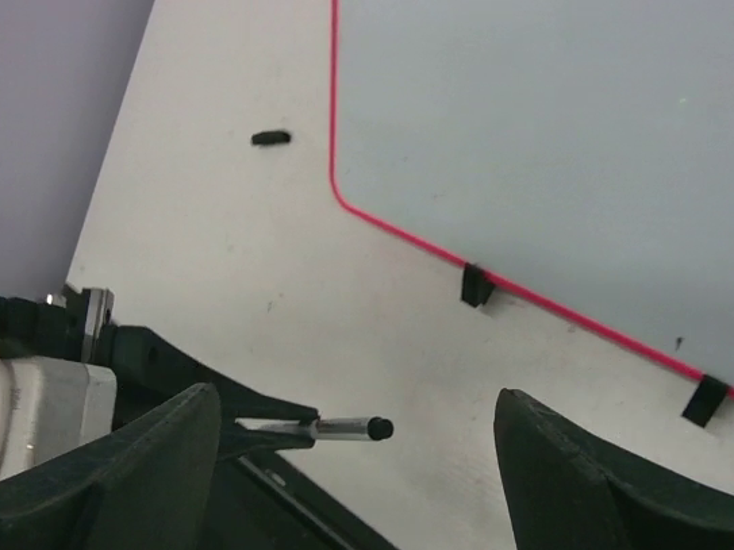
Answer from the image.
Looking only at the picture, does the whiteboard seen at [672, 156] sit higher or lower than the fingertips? higher
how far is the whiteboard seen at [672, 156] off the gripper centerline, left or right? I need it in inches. right 5.8 in
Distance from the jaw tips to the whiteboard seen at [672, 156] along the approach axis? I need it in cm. 15.5 cm
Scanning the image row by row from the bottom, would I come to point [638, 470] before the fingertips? yes
